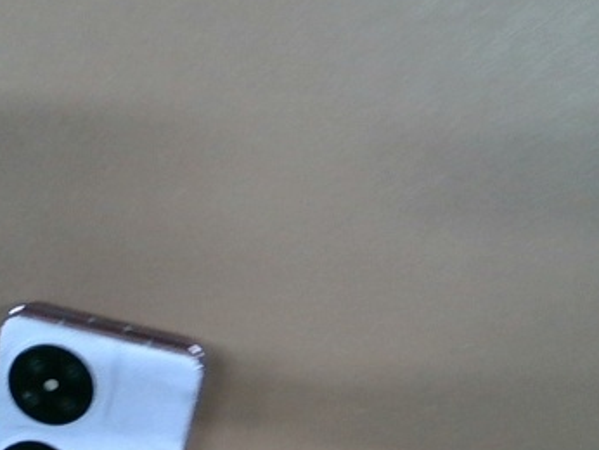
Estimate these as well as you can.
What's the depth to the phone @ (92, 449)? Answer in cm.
23.0cm
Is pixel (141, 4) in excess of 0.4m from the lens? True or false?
false
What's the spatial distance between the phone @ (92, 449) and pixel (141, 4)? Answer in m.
0.155m
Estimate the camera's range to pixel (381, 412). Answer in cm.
25.4cm
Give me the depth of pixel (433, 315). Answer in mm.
248mm
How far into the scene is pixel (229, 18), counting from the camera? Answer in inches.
8.8in
